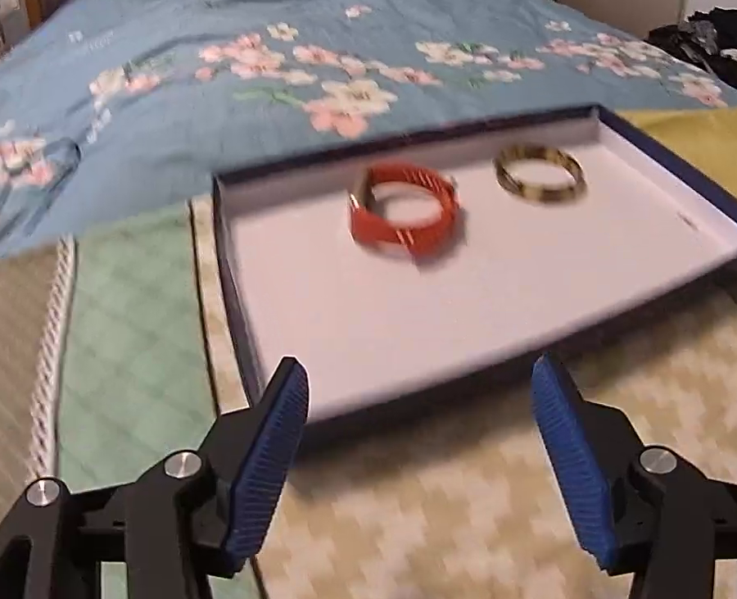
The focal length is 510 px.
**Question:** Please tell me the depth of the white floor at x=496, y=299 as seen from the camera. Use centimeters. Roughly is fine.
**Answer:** 25 cm

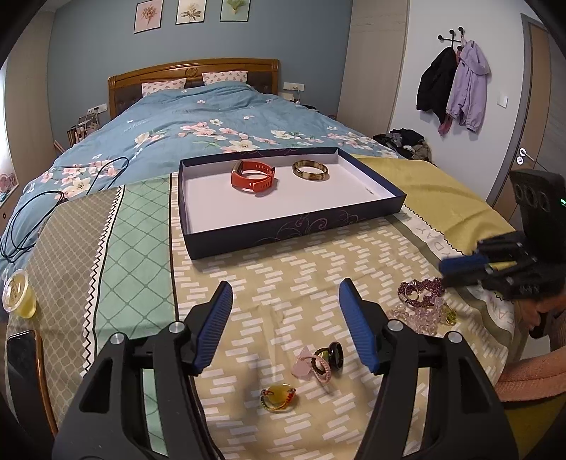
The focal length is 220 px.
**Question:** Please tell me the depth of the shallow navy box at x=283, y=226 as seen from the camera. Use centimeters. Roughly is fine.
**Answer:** 22 cm

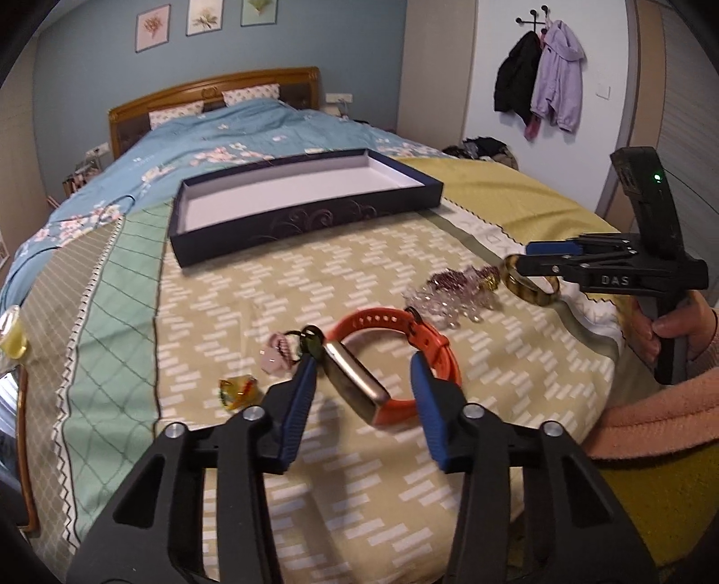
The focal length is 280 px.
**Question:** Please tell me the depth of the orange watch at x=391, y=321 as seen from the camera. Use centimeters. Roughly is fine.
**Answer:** 17 cm

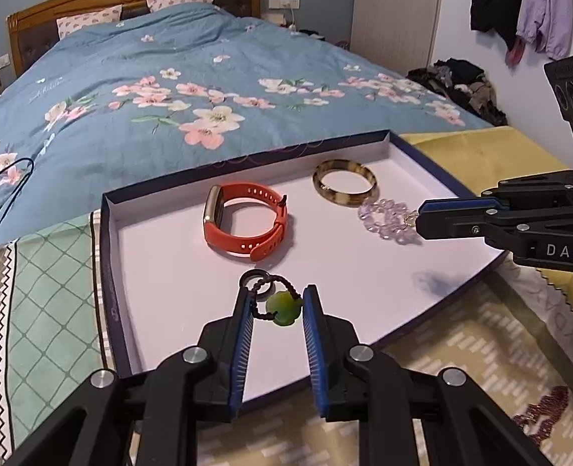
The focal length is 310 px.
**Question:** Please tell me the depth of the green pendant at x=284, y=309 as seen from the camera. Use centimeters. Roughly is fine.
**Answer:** 13 cm

